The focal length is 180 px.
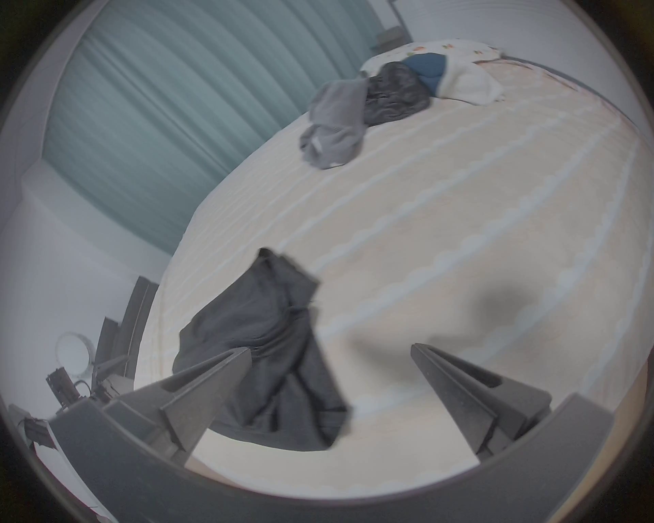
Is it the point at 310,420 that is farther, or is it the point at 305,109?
the point at 305,109

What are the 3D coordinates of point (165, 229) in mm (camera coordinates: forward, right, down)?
(1616, -1909, -383)

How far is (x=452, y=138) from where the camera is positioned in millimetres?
192

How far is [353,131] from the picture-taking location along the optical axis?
0.284m

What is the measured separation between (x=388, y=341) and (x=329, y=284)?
0.085 m

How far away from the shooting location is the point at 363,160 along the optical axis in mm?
272

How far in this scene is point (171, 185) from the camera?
1268 millimetres

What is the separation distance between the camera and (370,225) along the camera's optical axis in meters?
0.199

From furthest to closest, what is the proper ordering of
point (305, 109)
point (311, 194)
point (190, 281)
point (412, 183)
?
point (305, 109)
point (190, 281)
point (311, 194)
point (412, 183)

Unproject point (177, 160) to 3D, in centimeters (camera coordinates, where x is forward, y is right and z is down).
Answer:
(111.3, -130.0, -88.8)

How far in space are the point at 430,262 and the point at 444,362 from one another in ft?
0.334

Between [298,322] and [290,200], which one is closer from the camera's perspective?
[298,322]

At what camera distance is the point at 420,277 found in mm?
143

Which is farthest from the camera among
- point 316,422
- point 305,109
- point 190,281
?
point 305,109

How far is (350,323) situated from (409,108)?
16.54 inches

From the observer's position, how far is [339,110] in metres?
0.270

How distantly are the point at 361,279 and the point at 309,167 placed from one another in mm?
305

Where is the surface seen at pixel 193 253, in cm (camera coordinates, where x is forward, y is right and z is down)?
(57.1, -50.4, -3.2)

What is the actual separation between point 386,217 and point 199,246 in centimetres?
65.3

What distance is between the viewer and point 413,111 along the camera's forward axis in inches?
10.68

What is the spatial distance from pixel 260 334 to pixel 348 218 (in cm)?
17.4

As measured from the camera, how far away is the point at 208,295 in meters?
0.334

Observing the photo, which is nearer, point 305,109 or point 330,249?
point 330,249
